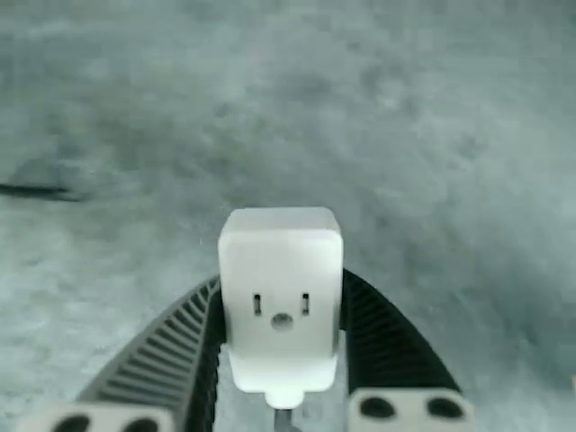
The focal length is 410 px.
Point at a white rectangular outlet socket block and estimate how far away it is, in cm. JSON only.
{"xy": [281, 256], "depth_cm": 10.3}
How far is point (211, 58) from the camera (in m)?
0.130
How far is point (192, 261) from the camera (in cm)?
16.1
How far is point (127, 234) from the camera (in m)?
0.155
